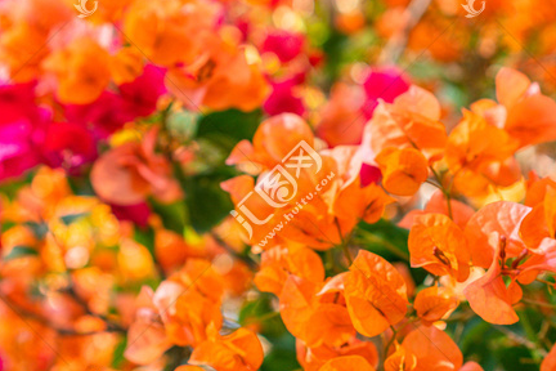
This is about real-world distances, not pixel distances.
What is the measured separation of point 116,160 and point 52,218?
1.38 feet

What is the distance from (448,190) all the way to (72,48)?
1.28 feet

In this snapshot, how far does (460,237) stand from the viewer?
48 centimetres

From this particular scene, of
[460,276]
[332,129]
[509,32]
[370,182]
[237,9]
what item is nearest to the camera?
[460,276]

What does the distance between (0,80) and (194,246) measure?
16.7 inches

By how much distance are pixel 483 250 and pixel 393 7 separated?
5.29 ft

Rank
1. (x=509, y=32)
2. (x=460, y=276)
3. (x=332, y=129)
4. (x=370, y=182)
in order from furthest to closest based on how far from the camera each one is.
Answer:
(x=509, y=32) → (x=332, y=129) → (x=370, y=182) → (x=460, y=276)

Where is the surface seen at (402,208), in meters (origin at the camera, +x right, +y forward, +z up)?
(0.20, 1.26, -0.04)

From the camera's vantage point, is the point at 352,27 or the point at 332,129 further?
the point at 352,27

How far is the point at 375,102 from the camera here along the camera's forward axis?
0.88m

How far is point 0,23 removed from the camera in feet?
3.02

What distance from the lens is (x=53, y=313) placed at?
1302mm

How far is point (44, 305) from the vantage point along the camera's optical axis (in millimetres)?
1327

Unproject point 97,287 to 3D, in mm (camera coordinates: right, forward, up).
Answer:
(-321, 1368, -182)

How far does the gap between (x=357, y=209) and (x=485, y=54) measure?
1586 mm

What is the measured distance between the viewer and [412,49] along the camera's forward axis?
191cm

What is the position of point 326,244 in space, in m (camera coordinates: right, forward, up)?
(0.03, 0.54, -0.04)

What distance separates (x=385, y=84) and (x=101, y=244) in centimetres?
63

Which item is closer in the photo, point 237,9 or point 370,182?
point 370,182

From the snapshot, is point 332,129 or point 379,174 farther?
point 332,129

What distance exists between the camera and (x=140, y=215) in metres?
0.86

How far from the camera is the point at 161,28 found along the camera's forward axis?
731 mm

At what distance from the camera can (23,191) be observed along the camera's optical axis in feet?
3.65
